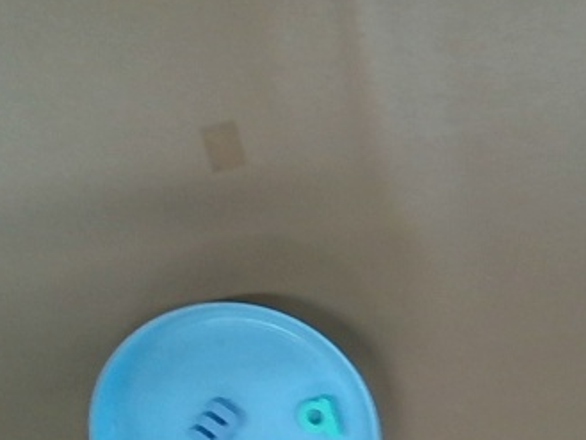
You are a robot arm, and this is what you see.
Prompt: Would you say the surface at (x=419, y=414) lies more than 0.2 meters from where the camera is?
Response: yes

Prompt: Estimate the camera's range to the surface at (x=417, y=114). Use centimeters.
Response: about 43.6 centimeters

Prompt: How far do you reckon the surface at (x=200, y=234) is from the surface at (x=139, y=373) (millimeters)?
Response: about 106 millimeters

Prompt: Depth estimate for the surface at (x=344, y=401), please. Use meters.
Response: about 0.469 meters

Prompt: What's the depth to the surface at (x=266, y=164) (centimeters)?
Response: about 45.5 centimeters

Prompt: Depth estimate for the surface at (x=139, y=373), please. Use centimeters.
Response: about 48.0 centimeters

